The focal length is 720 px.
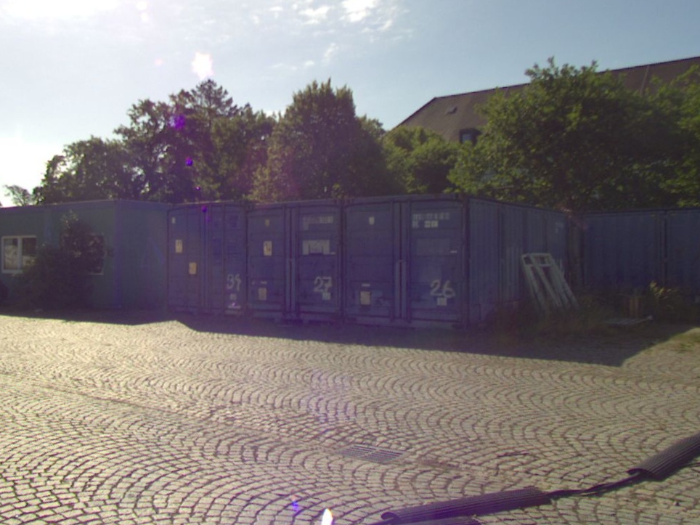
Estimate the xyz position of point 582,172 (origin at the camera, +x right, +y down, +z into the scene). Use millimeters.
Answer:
(9044, -3510, 31253)

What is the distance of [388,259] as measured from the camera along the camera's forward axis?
14.6 meters

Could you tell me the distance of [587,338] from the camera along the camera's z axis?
14.1 meters

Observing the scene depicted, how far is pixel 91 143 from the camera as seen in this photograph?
159 feet

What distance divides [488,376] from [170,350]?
213 inches

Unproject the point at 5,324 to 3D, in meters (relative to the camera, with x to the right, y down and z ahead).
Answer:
(-8.53, 1.52, 16.86)

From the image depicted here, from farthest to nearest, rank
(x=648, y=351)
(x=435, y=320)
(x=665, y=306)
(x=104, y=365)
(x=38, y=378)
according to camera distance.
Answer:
(x=665, y=306), (x=435, y=320), (x=648, y=351), (x=104, y=365), (x=38, y=378)

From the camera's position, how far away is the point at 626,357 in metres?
12.0

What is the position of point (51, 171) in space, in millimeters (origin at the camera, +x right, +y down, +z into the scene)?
(-21147, -6277, 48726)

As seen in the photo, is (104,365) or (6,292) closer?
(104,365)

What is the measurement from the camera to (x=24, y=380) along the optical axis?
933cm

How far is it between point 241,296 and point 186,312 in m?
1.77

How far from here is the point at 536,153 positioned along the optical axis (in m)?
36.5

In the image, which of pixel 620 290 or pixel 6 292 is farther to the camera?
pixel 6 292

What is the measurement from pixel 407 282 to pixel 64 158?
40574 millimetres

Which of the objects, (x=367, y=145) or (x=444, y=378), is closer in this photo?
(x=444, y=378)

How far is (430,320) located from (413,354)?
7.02ft

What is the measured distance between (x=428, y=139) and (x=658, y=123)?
119ft

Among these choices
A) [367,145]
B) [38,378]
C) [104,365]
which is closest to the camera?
[38,378]

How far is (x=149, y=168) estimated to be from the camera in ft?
168

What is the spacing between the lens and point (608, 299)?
18928mm

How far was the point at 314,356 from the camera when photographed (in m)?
11.5

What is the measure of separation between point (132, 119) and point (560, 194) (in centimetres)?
2997
